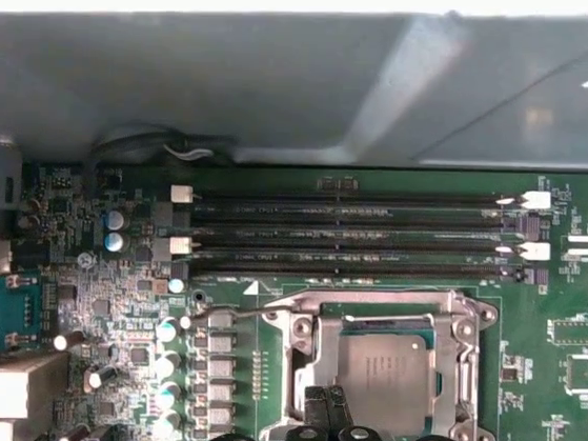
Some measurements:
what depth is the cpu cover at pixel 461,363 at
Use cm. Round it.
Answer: Roughly 18 cm.
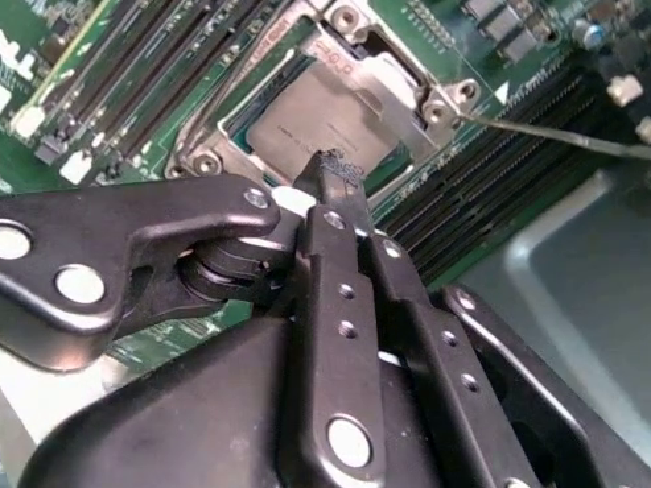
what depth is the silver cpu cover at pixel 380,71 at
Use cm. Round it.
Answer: Roughly 16 cm.
